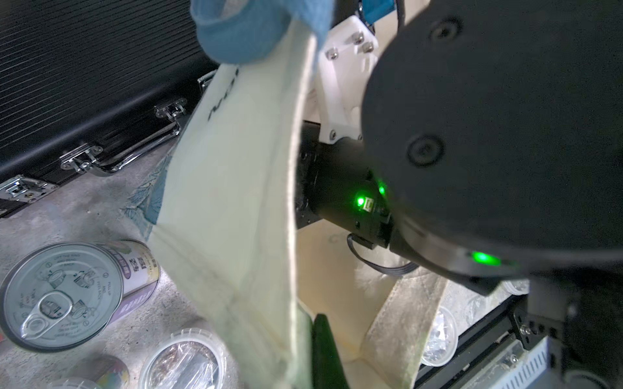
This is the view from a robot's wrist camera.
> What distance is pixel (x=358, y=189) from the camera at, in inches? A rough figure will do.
5in
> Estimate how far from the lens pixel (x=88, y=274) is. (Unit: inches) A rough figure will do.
7in
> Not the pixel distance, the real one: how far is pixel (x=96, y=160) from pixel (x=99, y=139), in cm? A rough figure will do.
2cm
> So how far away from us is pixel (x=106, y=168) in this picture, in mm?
231mm
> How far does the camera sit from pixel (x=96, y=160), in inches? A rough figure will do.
8in
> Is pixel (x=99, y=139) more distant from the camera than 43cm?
nope
